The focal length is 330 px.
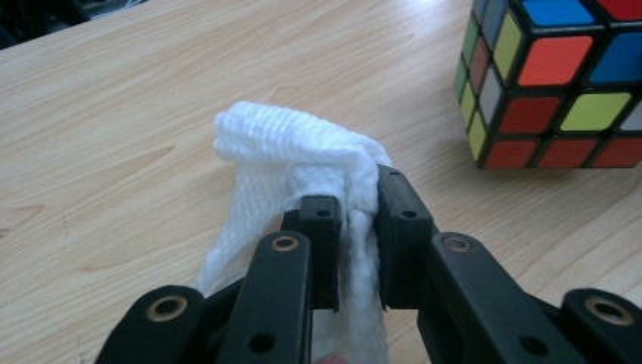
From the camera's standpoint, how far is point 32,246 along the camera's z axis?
160 millimetres

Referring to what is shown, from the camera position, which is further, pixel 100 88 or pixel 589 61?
pixel 100 88

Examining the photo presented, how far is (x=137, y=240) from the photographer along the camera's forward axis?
0.156m

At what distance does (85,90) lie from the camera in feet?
0.755

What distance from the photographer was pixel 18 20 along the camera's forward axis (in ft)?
3.971

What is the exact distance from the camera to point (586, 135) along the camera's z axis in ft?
0.359

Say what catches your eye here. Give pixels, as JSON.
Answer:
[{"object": "limp wet wipe", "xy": [303, 160]}]

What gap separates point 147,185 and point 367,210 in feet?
0.453

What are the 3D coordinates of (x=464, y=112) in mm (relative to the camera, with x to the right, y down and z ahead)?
(64, -31, 147)

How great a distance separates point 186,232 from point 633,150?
18.1 cm

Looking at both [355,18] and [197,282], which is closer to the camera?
[197,282]

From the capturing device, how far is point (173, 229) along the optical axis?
157mm

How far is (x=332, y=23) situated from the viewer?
24.9 centimetres

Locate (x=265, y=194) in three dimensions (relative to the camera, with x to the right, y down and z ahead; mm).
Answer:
(-19, 4, 115)

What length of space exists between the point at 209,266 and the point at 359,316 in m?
0.073

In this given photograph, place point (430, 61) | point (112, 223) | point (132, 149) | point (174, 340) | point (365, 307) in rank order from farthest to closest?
1. point (430, 61)
2. point (132, 149)
3. point (112, 223)
4. point (365, 307)
5. point (174, 340)

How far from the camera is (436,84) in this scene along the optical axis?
0.651 ft

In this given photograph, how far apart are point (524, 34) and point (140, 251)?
0.557ft
